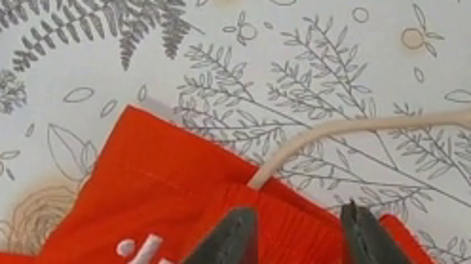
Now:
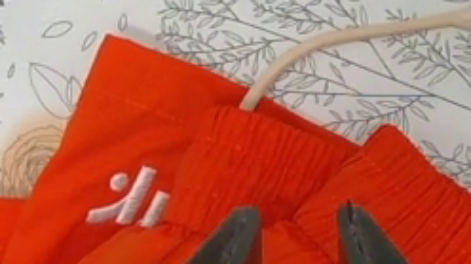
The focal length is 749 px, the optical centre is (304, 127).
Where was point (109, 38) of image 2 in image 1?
[128, 108]
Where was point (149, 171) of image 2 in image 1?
[155, 240]
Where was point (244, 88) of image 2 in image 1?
[253, 167]
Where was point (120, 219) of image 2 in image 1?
out of view
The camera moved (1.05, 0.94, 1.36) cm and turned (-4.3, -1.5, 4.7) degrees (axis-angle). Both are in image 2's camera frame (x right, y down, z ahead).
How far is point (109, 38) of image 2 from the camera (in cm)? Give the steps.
Match in image 1: (128, 108)
Lens distortion: small
Corrected for the turn = (128, 108) rotated by (4.3, 1.5, -4.7) degrees = (145, 66)
Disparity in x = 145 − 109 = 36 px
Pixels from centre = 145 − 304 = -159 px
Depth = (focal length × move right − pixels from centre × move ahead) ÷ disparity = (749 × 1.05 − (-159) × 1.36) ÷ 36 = (786.45 − (-216.24)) ÷ 36 = 1002.69 ÷ 36 = 27.9 cm
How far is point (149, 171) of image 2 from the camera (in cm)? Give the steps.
Match in image 1: (155, 240)
Lens distortion: small
Corrected for the turn = (155, 240) rotated by (4.3, 1.5, -4.7) degrees = (184, 194)
Disparity in x = 184 − 149 = 35 px
Pixels from centre = 184 − 304 = -120 px
Depth = (focal length × move right − pixels from centre × move ahead) ÷ disparity = (749 × 1.05 − (-120) × 1.36) ÷ 35 = (786.45 − (-163.2)) ÷ 35 = 949.65 ÷ 35 = 27.1 cm
